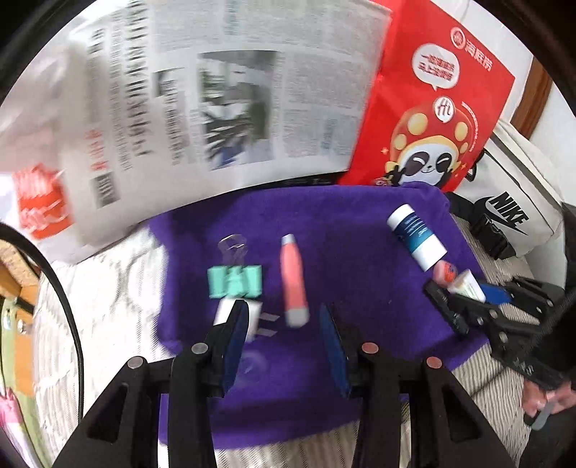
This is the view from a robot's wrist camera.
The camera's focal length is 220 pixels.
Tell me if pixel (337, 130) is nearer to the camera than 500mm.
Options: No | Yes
Yes

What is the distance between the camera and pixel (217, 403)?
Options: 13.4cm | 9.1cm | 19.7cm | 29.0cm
13.4cm

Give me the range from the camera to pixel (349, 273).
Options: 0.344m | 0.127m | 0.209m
0.209m

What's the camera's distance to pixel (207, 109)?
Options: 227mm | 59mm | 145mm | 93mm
145mm

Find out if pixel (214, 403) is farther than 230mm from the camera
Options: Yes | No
No

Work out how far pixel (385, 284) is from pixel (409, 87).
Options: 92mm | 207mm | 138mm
207mm

